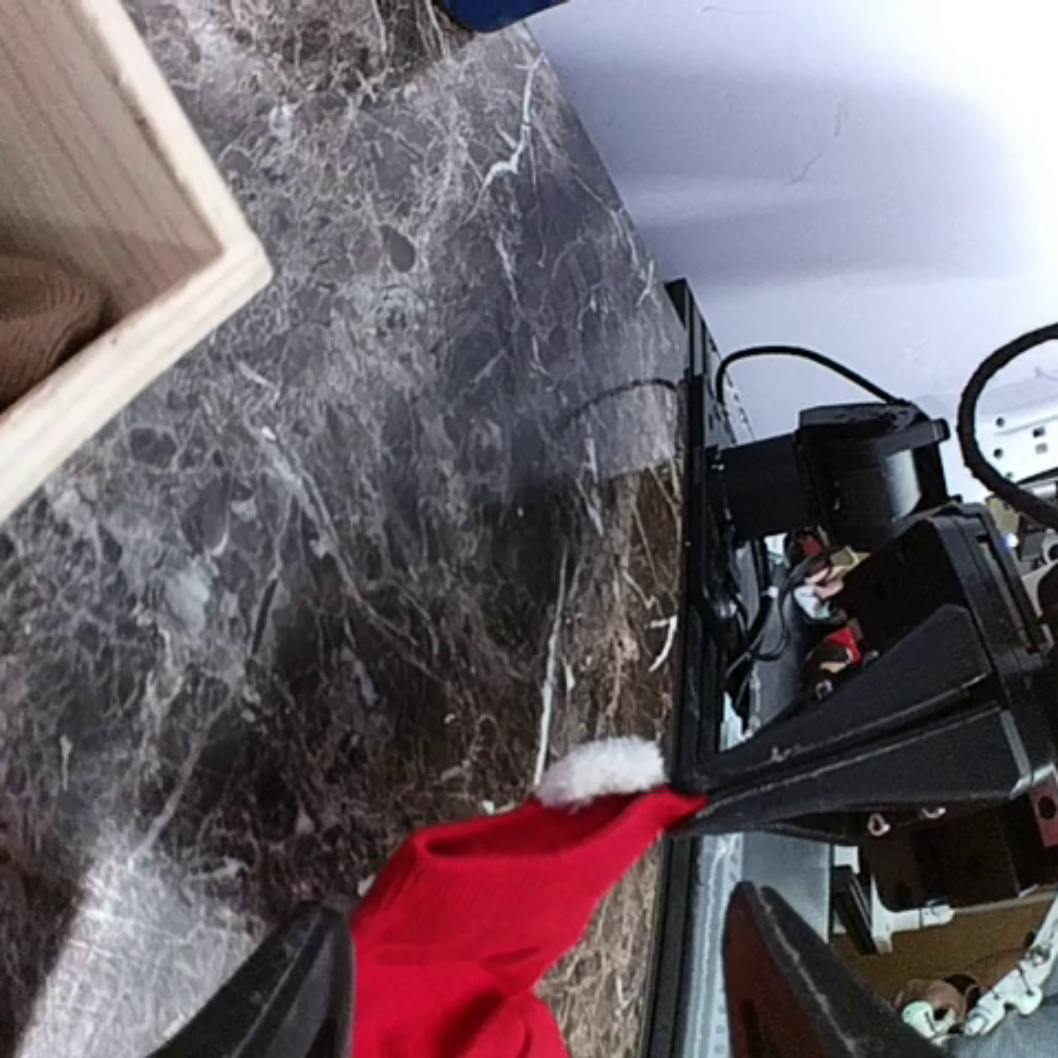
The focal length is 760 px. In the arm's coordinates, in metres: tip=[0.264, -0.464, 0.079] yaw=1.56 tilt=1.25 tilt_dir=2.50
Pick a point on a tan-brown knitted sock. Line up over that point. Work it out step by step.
Tan-brown knitted sock: at (3, 318)
Spot straight below the gripper: (222, 899)
Gap right in the picture ≈ -0.074 m
Gap up in the picture ≈ 0.066 m
Picture right, in the arm's axes = (cos(yaw), sin(yaw)) = (cos(1.56), sin(1.56)) = (0.011, 1.000)
Picture up, in the arm's axes = (-sin(yaw), cos(yaw)) = (-1.000, 0.011)
Move = gap right × picture right + gap up × picture up = -0.074 × (0.011, 1.000) + 0.066 × (-1.000, 0.011) = (-0.067, -0.073) m
New position = tip + move = (0.264, -0.464) + (-0.067, -0.073) = (0.197, -0.537) m
Length of the move = √((-0.067)² + (-0.073)²) = 0.099 m
Already lined up (within 0.02 m)? 0.099 ≥ 0.02, so no
